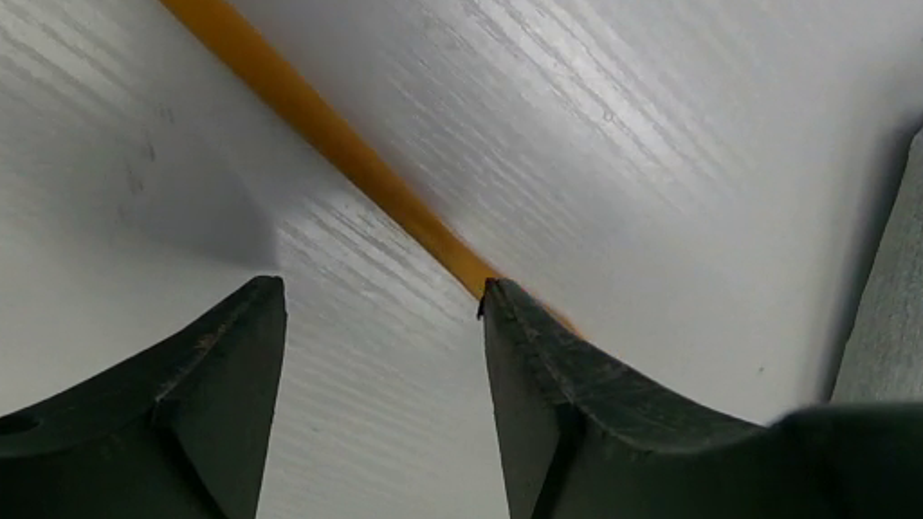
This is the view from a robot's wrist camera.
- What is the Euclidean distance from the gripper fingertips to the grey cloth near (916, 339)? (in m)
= 0.142
